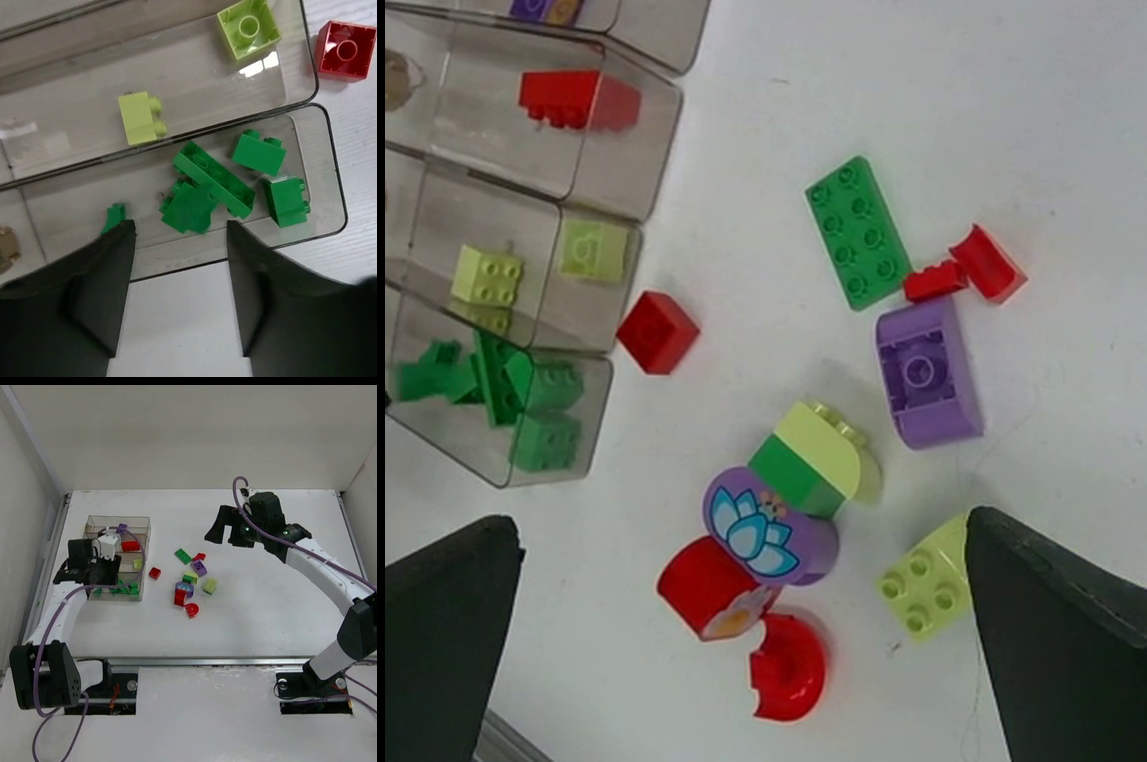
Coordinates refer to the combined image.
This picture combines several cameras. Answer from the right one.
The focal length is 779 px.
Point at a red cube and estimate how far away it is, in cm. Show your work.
Position in the image: (659, 330)
Edge pixels: (633, 309), (683, 359)
Span in pixels = sqrt((683 - 633)^2 + (359 - 309)^2) = 71 px
Physical span: about 3.8 cm
Depth = focal length * physical span / span in pixels = 779 * 3.8 / 71 = 41.7 cm
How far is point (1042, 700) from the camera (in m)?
0.108
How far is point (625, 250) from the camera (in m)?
0.424
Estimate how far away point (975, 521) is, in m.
0.143
